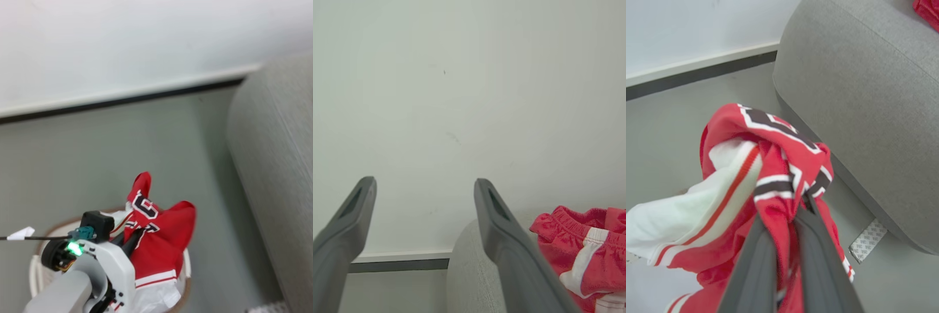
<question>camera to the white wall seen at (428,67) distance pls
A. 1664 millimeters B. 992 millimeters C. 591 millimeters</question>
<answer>C</answer>
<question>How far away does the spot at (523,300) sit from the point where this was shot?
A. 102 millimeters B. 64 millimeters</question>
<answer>B</answer>
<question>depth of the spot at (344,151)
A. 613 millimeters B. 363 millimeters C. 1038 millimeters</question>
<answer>A</answer>
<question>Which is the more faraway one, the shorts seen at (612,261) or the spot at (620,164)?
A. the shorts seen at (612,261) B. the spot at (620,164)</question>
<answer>B</answer>
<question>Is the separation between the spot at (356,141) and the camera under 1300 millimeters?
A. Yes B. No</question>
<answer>A</answer>
